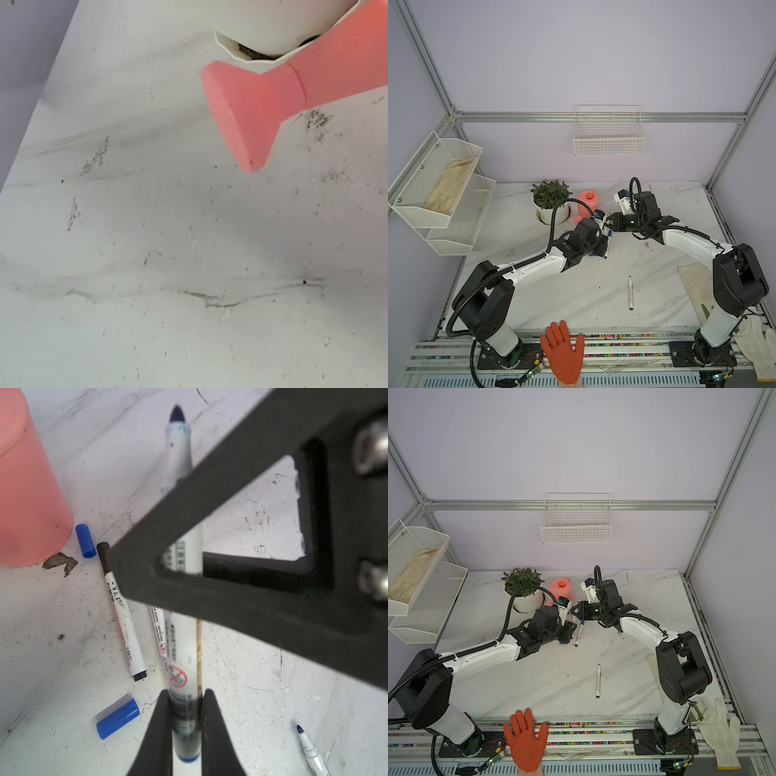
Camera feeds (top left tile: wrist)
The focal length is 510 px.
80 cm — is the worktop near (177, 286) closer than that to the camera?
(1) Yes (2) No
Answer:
(1) Yes
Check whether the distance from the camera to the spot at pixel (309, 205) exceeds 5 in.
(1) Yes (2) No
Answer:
(1) Yes
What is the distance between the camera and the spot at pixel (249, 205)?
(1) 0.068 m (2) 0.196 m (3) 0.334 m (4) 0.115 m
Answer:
(3) 0.334 m
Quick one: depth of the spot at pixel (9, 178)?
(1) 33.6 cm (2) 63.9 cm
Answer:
(2) 63.9 cm
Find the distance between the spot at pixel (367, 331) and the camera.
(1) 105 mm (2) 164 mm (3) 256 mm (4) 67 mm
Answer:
(3) 256 mm
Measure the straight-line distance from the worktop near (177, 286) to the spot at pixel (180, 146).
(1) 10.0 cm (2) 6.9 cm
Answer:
(1) 10.0 cm
